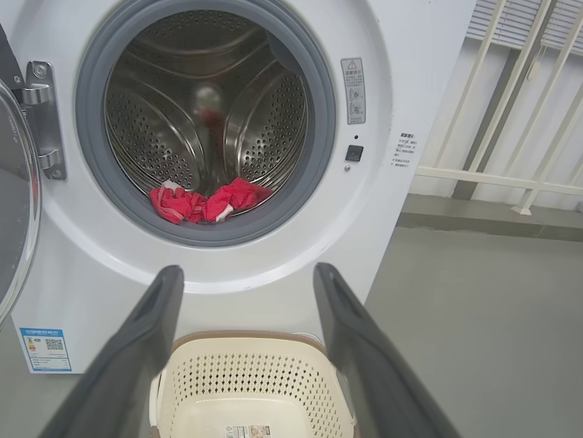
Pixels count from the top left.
Operator: Next, the distance between the point at x=433, y=228 and the point at x=3, y=125.
(A) 165.4 centimeters
(B) 327.1 centimeters
(C) 83.7 centimeters
Robot: (A) 165.4 centimeters
Operator: Next, the distance between the point at x=350, y=259 and the point at x=544, y=314.
(A) 93.8 centimeters
(B) 50.9 centimeters
Robot: (A) 93.8 centimeters
Operator: Next, the distance between the point at x=466, y=281 and the point at x=478, y=235.
(A) 52.7 centimeters
(B) 85.0 centimeters
Robot: (A) 52.7 centimeters
Operator: Camera-to-point at x=433, y=228 range?
(A) 162.8 centimeters
(B) 104.2 centimeters
Robot: (A) 162.8 centimeters
